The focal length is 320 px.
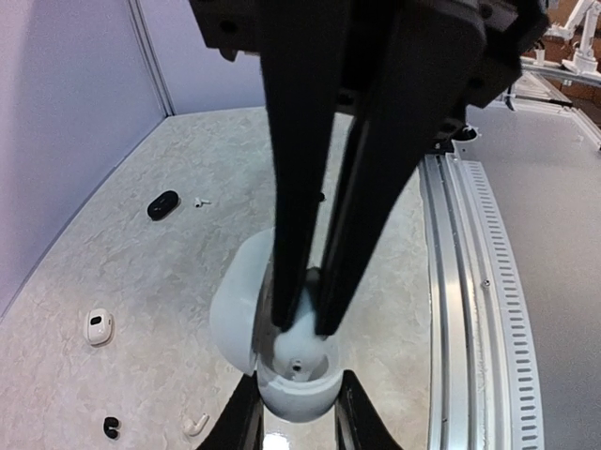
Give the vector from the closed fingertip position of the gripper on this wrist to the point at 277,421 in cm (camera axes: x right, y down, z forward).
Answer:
(-2.1, 15.0, 18.7)

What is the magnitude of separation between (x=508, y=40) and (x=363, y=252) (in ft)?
0.236

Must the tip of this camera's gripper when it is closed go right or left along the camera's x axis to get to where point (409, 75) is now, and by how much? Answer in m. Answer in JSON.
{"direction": "right", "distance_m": 0.021}

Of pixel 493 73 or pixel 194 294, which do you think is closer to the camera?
pixel 493 73

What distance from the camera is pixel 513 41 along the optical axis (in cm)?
6.5

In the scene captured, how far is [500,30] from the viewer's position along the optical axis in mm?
64

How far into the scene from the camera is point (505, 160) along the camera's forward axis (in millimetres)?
527

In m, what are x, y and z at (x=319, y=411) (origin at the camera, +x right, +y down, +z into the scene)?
(0.006, 0.050, 0.074)

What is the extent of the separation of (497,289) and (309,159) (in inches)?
15.32

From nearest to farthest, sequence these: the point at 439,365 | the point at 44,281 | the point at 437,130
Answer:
the point at 437,130
the point at 439,365
the point at 44,281

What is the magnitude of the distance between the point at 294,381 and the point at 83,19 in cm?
90.1

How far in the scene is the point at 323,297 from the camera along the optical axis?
0.229 ft

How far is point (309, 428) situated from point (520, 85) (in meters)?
1.074

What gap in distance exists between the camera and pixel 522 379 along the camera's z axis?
256mm

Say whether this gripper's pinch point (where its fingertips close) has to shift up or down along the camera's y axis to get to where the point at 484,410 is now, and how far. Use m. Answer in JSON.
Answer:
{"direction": "down", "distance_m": 0.139}

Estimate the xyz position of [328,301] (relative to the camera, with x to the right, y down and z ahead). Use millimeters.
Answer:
(7, 18, 69)

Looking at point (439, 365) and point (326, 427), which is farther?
point (439, 365)

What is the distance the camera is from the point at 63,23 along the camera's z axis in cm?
50.7

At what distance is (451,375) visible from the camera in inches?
11.12

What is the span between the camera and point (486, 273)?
362mm

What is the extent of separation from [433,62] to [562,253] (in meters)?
0.480

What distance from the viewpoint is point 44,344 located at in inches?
14.39

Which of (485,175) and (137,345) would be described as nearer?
(137,345)

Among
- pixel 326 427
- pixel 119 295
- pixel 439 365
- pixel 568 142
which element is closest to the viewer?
pixel 326 427

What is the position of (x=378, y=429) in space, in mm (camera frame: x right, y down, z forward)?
(19, 49, 63)

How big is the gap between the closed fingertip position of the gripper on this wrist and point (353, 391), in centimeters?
2.2

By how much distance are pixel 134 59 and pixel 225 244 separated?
0.698 meters
